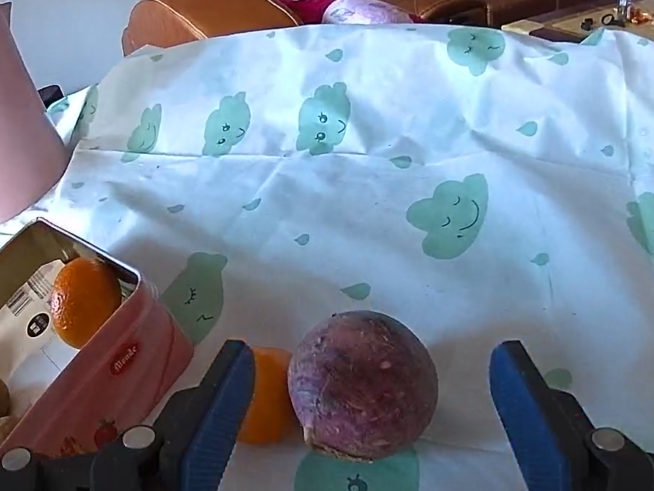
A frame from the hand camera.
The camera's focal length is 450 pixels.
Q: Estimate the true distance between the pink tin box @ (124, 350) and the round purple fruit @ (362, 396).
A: About 4.0 inches apart.
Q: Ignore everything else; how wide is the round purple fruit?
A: Best guess: 1.9 inches.
